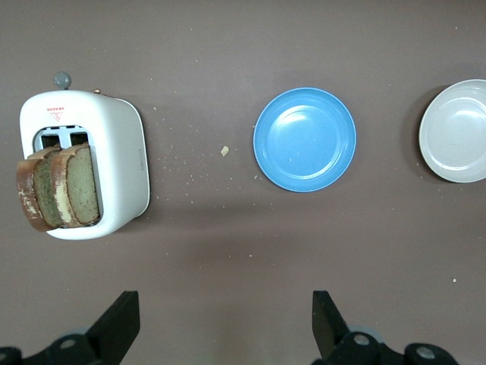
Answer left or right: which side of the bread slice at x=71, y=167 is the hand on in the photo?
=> Right.
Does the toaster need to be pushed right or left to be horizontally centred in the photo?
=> Right.
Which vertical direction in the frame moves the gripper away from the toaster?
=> Down.
